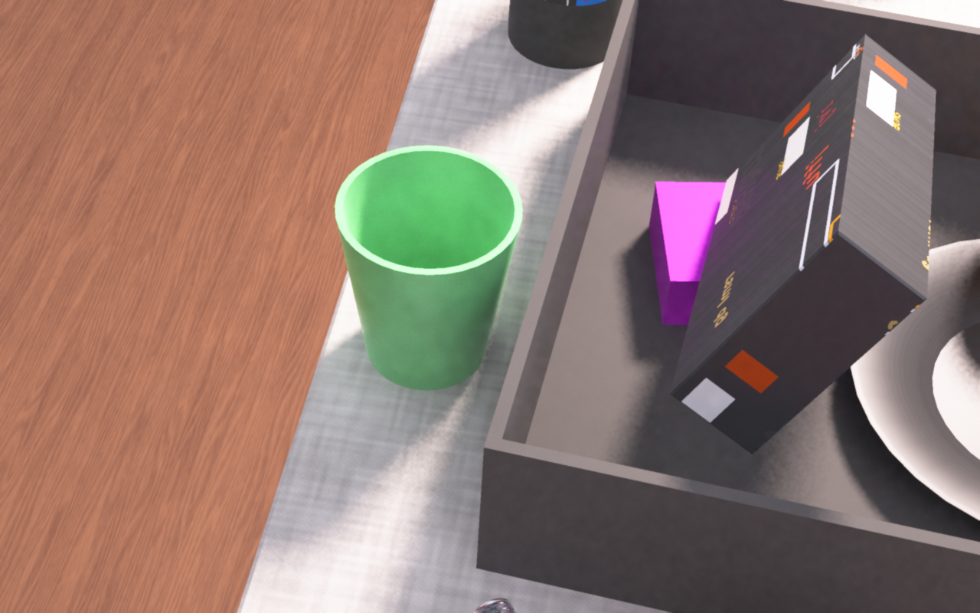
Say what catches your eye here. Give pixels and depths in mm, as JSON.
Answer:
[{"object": "box", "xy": [813, 249], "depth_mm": 547}]

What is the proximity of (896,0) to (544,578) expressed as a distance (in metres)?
0.434

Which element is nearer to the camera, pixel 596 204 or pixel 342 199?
pixel 342 199

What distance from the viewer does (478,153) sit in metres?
0.787

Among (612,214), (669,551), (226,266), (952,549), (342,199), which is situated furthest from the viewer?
(226,266)

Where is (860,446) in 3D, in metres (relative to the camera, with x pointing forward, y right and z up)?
(0.669, 0.153, -0.058)

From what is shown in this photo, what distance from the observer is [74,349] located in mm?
1864

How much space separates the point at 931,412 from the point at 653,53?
0.232 m

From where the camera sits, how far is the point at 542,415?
0.673 m

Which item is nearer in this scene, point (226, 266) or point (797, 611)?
point (797, 611)

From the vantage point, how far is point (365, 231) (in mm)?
672

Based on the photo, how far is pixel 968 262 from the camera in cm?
72.6

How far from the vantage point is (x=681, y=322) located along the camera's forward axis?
710 millimetres

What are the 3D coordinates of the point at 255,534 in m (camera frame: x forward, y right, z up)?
(1.700, -0.246, -0.239)

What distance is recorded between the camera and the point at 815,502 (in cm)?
64.8

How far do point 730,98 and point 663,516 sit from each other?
298 mm

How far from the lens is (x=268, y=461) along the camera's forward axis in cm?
176.6

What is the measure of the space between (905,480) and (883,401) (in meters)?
0.034
